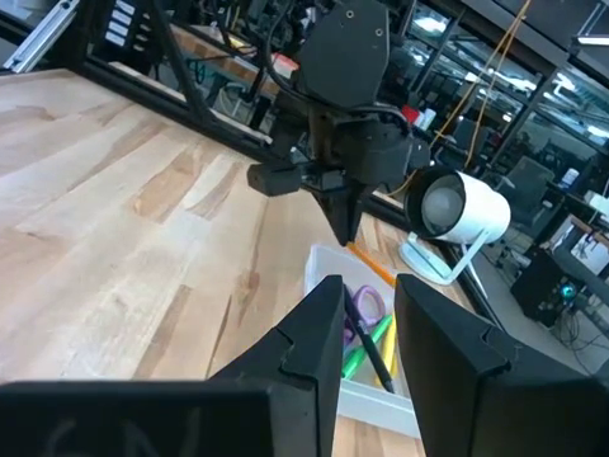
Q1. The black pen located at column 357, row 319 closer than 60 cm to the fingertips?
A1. Yes.

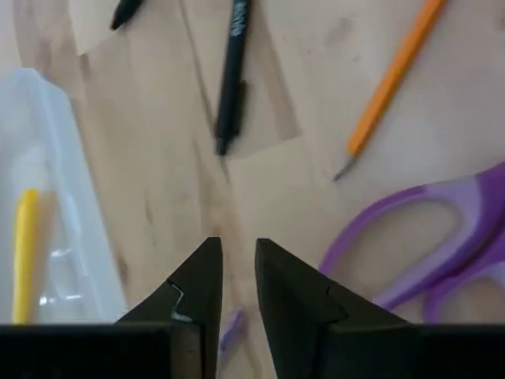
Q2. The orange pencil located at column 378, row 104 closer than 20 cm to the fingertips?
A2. Yes.

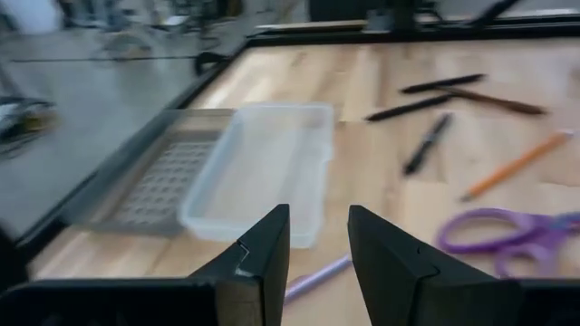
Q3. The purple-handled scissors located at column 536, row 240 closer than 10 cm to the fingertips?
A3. No.

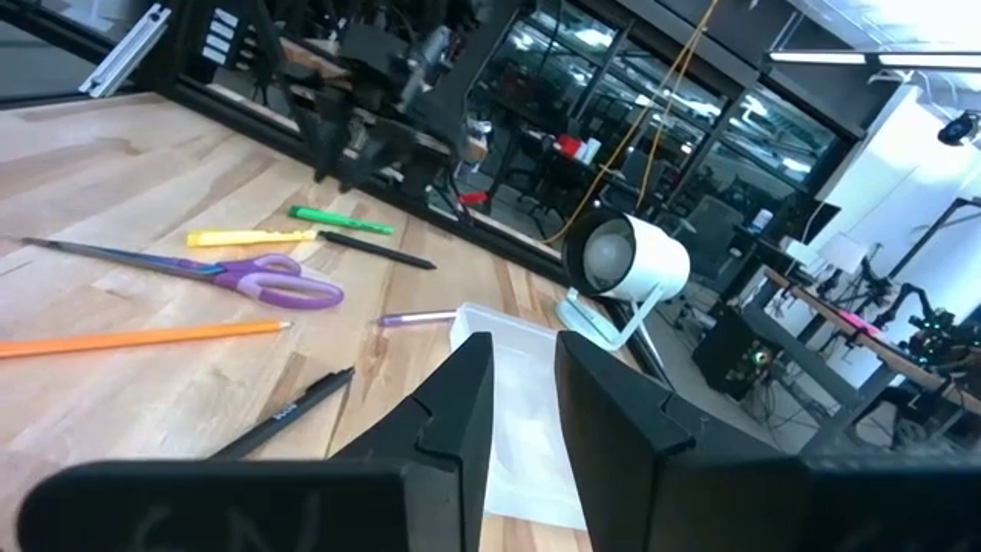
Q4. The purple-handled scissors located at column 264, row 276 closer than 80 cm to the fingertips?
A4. Yes.

